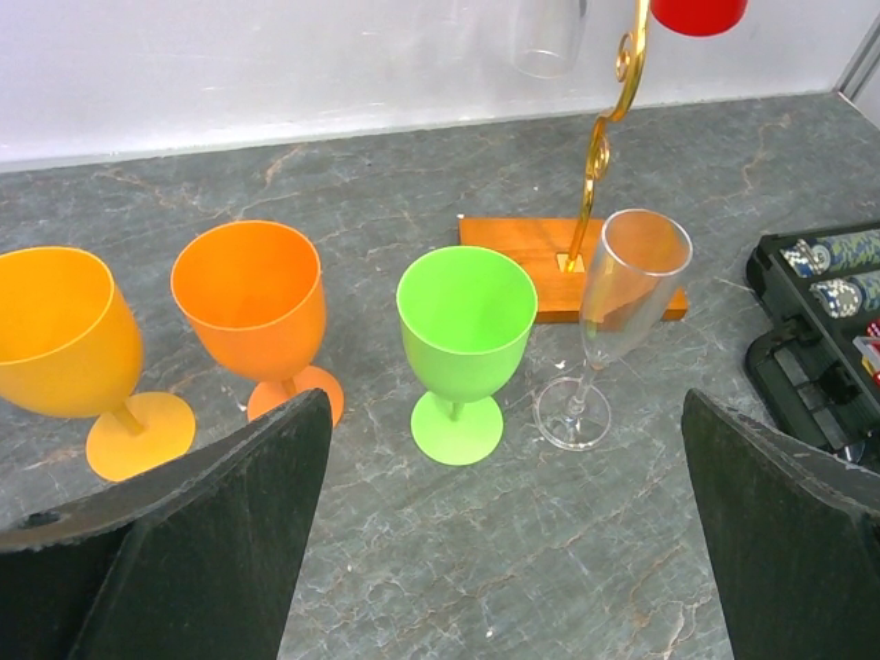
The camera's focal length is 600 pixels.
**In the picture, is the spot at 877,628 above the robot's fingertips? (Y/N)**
N.

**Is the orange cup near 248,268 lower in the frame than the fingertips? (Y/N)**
N.

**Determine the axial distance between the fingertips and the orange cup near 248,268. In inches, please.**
7.8

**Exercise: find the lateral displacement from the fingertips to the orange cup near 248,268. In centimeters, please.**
left: 17.3

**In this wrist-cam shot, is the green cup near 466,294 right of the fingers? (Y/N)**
N.

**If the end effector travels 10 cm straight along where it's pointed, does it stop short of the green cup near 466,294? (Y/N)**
Y.

